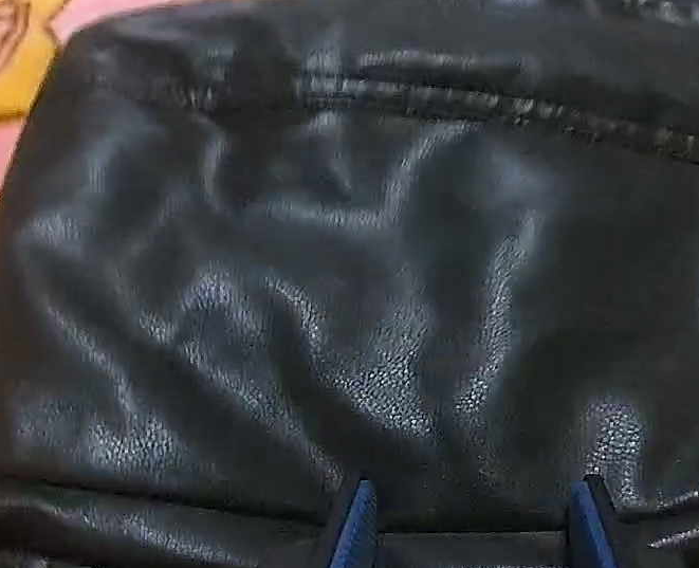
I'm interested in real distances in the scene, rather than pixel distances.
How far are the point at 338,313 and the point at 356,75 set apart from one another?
69 mm

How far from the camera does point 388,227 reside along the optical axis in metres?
0.138

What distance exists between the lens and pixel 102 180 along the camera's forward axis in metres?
0.148

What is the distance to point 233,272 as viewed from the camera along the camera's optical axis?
13.2cm

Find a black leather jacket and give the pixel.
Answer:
[522, 259]

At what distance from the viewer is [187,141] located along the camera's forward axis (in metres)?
0.157

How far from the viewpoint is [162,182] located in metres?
0.148

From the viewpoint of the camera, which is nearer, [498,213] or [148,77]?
[498,213]

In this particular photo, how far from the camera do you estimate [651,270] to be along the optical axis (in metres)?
0.129

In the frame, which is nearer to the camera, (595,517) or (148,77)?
(595,517)

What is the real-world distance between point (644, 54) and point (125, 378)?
6.32 inches

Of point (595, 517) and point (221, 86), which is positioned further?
point (221, 86)

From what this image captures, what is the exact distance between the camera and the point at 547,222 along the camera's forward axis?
0.136 meters

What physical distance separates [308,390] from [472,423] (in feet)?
0.101

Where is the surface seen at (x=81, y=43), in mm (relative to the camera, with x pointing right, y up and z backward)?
(-88, 77, -188)

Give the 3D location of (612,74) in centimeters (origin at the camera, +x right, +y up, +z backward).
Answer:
(7.0, 5.9, -16.3)

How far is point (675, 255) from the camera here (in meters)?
0.132

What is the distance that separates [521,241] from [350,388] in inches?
1.87
